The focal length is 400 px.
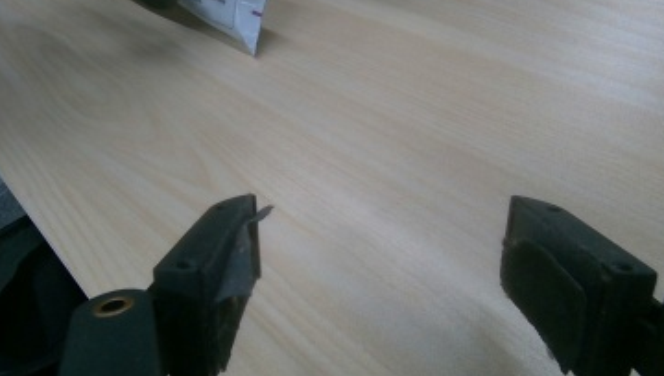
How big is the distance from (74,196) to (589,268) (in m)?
0.207

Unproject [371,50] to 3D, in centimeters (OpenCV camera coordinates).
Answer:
(2.1, -7.2, 21.1)

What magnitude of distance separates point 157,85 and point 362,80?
11.8cm

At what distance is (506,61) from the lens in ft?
0.614

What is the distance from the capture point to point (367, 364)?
0.407 feet

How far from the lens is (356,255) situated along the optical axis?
146 mm

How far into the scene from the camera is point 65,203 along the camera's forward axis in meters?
0.190

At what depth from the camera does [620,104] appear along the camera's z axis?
16.1cm

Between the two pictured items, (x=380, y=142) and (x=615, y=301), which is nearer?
(x=615, y=301)

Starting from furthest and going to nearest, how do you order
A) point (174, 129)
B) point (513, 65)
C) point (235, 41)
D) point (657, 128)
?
point (235, 41), point (174, 129), point (513, 65), point (657, 128)

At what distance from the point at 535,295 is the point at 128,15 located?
0.308 metres

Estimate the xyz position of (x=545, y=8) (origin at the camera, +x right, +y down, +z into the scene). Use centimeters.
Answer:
(11.0, -9.3, 20.3)

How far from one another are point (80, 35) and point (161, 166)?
159 mm

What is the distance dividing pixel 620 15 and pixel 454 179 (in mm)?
127

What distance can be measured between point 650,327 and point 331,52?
0.621ft

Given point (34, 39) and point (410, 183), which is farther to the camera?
point (34, 39)

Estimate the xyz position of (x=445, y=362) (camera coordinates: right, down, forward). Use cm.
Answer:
(3.5, 5.3, 12.0)

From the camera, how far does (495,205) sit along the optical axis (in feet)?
0.480

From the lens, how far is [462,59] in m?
0.194

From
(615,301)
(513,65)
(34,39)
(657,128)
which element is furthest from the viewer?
(34,39)

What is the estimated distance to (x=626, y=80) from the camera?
0.167m

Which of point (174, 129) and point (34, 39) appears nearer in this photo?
point (174, 129)

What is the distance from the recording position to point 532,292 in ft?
0.267
